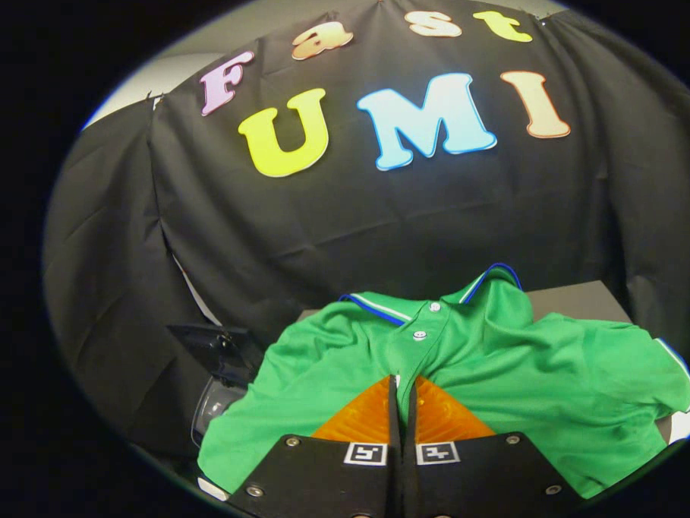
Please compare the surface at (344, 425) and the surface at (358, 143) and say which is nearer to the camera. The surface at (344, 425)
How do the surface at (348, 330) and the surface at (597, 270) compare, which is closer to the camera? The surface at (348, 330)
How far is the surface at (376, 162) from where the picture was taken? About 677 mm
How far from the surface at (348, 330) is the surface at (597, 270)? About 909 mm
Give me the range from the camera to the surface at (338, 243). About 807 mm
